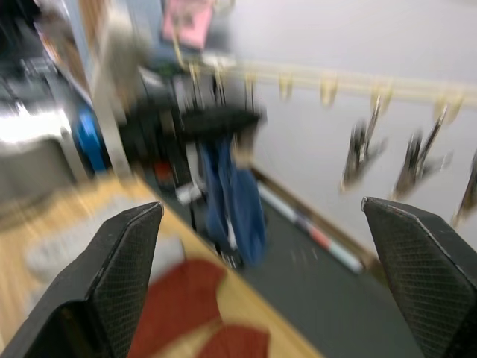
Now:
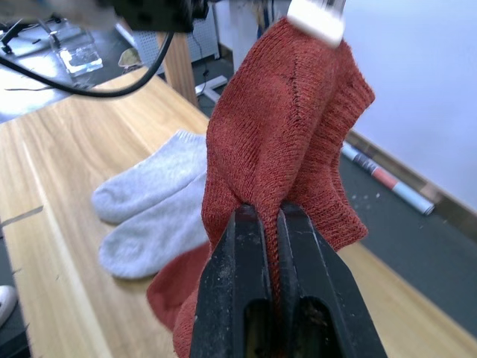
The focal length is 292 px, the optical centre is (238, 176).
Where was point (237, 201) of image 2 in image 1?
moved
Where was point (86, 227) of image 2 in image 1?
[14, 283]
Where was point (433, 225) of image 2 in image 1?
[364, 283]
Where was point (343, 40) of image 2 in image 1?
moved
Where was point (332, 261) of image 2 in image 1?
on the gripper
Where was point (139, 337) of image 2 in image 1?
out of view
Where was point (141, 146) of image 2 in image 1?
[80, 209]
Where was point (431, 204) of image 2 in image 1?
[360, 264]
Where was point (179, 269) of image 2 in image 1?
hidden
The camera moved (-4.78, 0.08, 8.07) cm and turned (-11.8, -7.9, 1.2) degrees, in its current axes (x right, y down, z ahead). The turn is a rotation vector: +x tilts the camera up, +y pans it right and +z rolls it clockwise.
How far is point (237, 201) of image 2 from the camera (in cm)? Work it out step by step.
In image 1: it moved, so can't triangulate
Depth by eye ≈ 10.3 cm
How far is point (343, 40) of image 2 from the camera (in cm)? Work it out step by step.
In image 1: it moved, so can't triangulate
Depth by eye ≈ 10.7 cm
